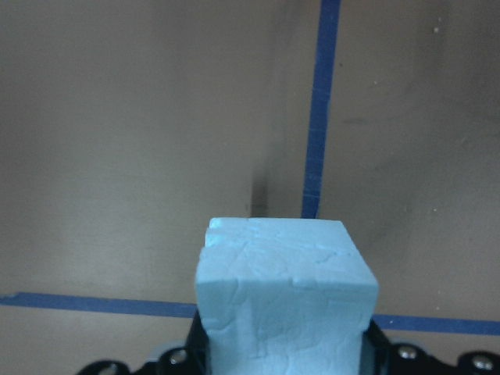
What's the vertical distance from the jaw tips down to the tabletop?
5.7 cm.

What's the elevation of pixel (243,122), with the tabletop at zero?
0.0 cm.

